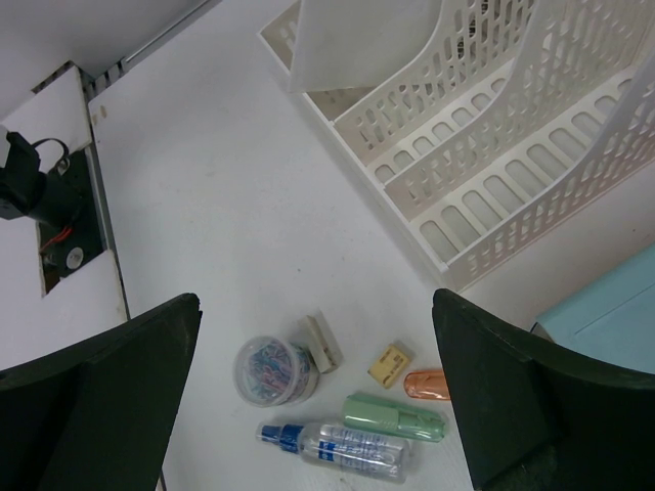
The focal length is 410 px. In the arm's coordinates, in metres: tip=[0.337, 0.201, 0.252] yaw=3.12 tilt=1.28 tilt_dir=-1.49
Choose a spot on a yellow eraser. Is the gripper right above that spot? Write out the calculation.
Yellow eraser: at (389, 364)
Going straight down, the gripper lands at: (409, 363)
Error right in the image ≈ -0.017 m
Error up in the image ≈ 0.000 m
Image right, in the arm's axes = (cos(yaw), sin(yaw)) = (cos(3.12), sin(3.12)) = (-1.000, 0.022)
Image up, in the arm's axes = (-sin(yaw), cos(yaw)) = (-0.022, -1.000)
Move = error right · image right + error up · image up = -0.017 · (-1.000, 0.022) + 0.000 · (-0.022, -1.000) = (0.017, 0.000) m
Target = tip + move = (0.337, 0.201) + (0.017, 0.000) = (0.354, 0.201) m
Length of the move = √(0.017² + 0.000²) = 0.017 m
Lined up (within 0.02 m)? 0.017 < 0.02, so yes
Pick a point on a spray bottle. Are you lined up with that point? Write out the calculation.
Spray bottle: at (343, 450)
Going straight down, the gripper lands at: (409, 363)
Error right in the image ≈ -0.056 m
Error up in the image ≈ -0.066 m
Image right, in the arm's axes = (cos(yaw), sin(yaw)) = (cos(3.12), sin(3.12)) = (-1.000, 0.022)
Image up, in the arm's axes = (-sin(yaw), cos(yaw)) = (-0.022, -1.000)
Move = error right · image right + error up · image up = -0.056 · (-1.000, 0.022) + (-0.066) · (-0.022, -1.000) = (0.057, 0.065) m
Target = tip + move = (0.337, 0.201) + (0.057, 0.065) = (0.394, 0.266) m
Length of the move = √(0.057² + 0.065²) = 0.086 m
Lined up (within 0.02 m)? 0.086 ≥ 0.02, so no
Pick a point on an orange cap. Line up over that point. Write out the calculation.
Orange cap: at (427, 385)
Going straight down, the gripper lands at: (409, 363)
Error right in the image ≈ 0.013 m
Error up in the image ≈ -0.018 m
Image right, in the arm's axes = (cos(yaw), sin(yaw)) = (cos(3.12), sin(3.12)) = (-1.000, 0.022)
Image up, in the arm's axes = (-sin(yaw), cos(yaw)) = (-0.022, -1.000)
Move = error right · image right + error up · image up = 0.013 · (-1.000, 0.022) + (-0.018) · (-0.022, -1.000) = (-0.013, 0.018) m
Target = tip + move = (0.337, 0.201) + (-0.013, 0.018) = (0.324, 0.219) m
Length of the move = √((-0.013)² + 0.018²) = 0.022 m
Lined up before moving (within 0.02 m)? 0.022 ≥ 0.02, so no
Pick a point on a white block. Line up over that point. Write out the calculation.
White block: at (322, 341)
Going straight down, the gripper lands at: (409, 363)
Error right in the image ≈ -0.079 m
Error up in the image ≈ 0.024 m
Image right, in the arm's axes = (cos(yaw), sin(yaw)) = (cos(3.12), sin(3.12)) = (-1.000, 0.022)
Image up, in the arm's axes = (-sin(yaw), cos(yaw)) = (-0.022, -1.000)
Move = error right · image right + error up · image up = -0.079 · (-1.000, 0.022) + 0.024 · (-0.022, -1.000) = (0.078, -0.026) m
Target = tip + move = (0.337, 0.201) + (0.078, -0.026) = (0.415, 0.175) m
Length of the move = √(0.078² + (-0.026)²) = 0.082 m
Lined up before moving (within 0.02 m)? 0.082 ≥ 0.02, so no
